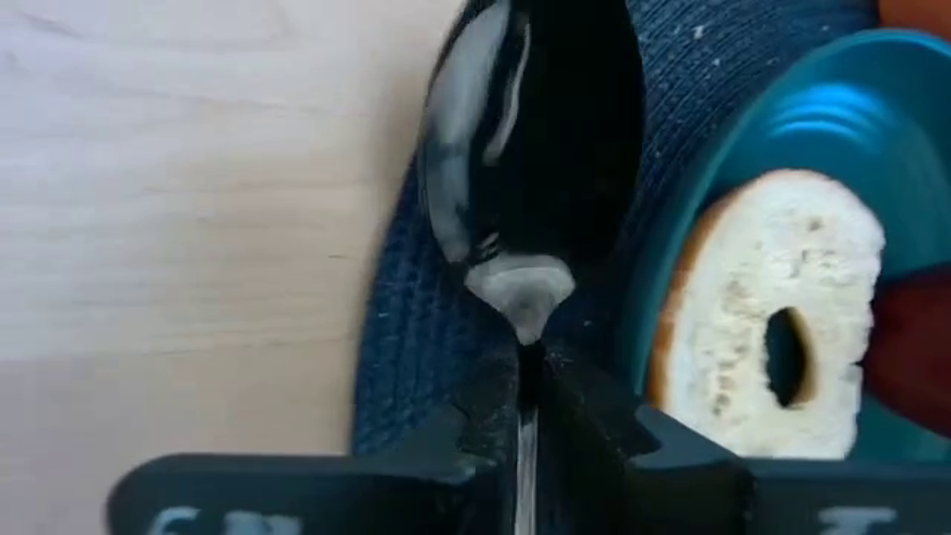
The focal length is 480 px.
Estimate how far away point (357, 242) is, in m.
0.112
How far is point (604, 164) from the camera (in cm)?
10.2
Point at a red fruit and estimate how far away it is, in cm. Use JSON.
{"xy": [907, 363], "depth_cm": 15.0}
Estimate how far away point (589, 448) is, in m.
0.069
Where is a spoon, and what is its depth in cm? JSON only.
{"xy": [532, 116], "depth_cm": 9.7}
